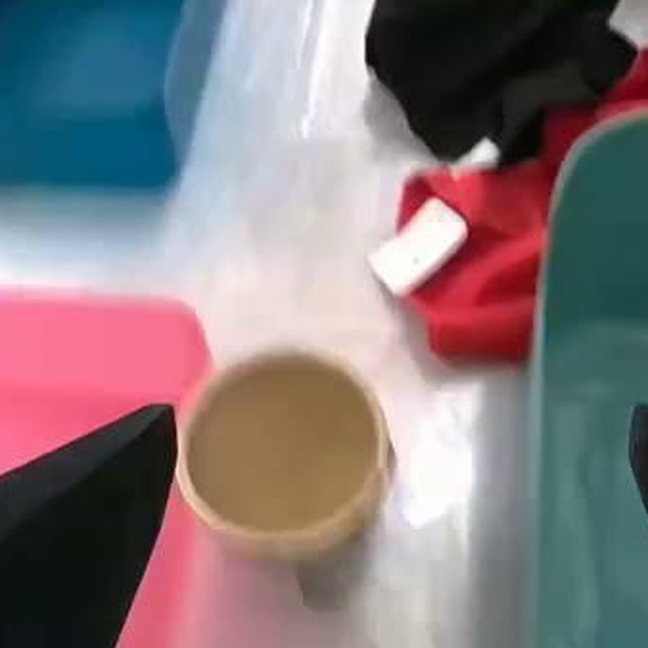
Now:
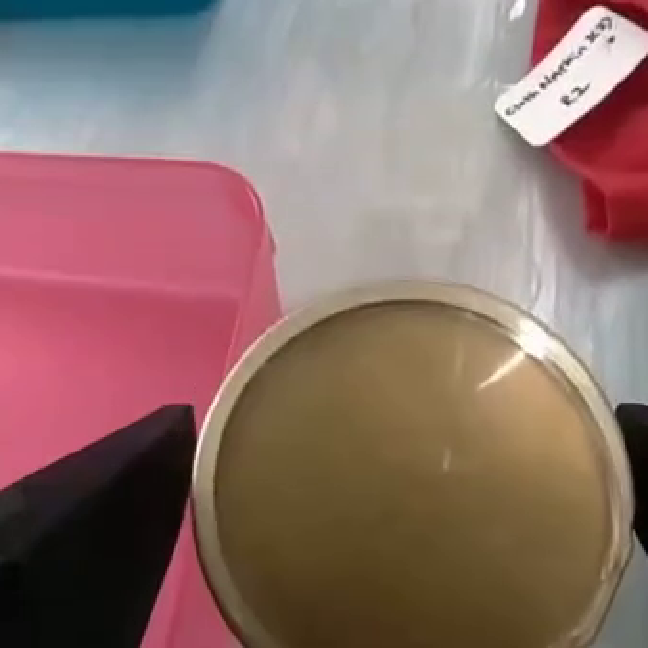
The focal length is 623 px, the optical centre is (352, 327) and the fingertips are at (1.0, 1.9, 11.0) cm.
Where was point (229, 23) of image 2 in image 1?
[182, 197]
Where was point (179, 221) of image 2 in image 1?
[146, 342]
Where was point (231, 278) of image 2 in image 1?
[178, 383]
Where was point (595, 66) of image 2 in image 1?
[432, 238]
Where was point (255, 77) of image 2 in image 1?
[200, 237]
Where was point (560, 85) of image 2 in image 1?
[410, 250]
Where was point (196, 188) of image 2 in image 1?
[162, 322]
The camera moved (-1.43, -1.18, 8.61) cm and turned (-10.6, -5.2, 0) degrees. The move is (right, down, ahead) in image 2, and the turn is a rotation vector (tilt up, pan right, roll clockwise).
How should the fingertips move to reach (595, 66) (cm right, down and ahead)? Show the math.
Match in image 1: (432, 238)
Lens distortion: small
Without the rotation = (432, 238) rotated by (10.6, 5.2, 0) degrees = (496, 113)
Disparity in x = 496 - 595 = -99 px
Pixels from centre = 496 - 352 = 144 px
Depth = (focal length × move right - pixels from centre × move ahead) / disparity = (623 × (-1.43) - 144 × 8.61) / (-99) = (-890.89 - 1239.84) / (-99) = -2130.73 / (-99) = 21.5 cm
Right of the camera = (x - centre x) × depth / focal length = (595 - 352) × 21.5 / 623 = 8.4 cm
Down from the camera = (y - centre y) × depth / focal length = (66 - 327) × 21.5 / 623 = -9.0 cm
From the fingertips = (right, down, depth) - fingertips = (8.4, -9.0, 21.5) - (1.0, 1.9, 11.0) = (7.4, -10.9, 10.5) cm
Would closing now pinch that exact spot? no
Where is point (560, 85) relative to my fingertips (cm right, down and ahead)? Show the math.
Match in image 1: (410, 250)
Lens distortion: small
Without the rotation = (410, 250) rotated by (10.6, 5.2, 0) degrees = (472, 127)
Disparity in x = 472 - 560 = -88 px
Pixels from centre = 472 - 352 = 120 px
Depth = (focal length × move right - pixels from centre × move ahead) / disparity = (623 × (-1.43) - 120 × 8.61) / (-88) = (-890.89 - 1033.2) / (-88) = -1924.09 / (-88) = 21.9 cm
Right of the camera = (x - centre x) × depth / focal length = (560 - 352) × 21.9 / 623 = 7.3 cm
Down from the camera = (y - centre y) × depth / focal length = (85 - 327) × 21.9 / 623 = -8.5 cm
From the fingertips = (right, down, depth) - fingertips = (7.3, -8.5, 21.9) - (1.0, 1.9, 11.0) = (6.3, -10.4, 10.9) cm
Would closing now pinch that exact spot? no
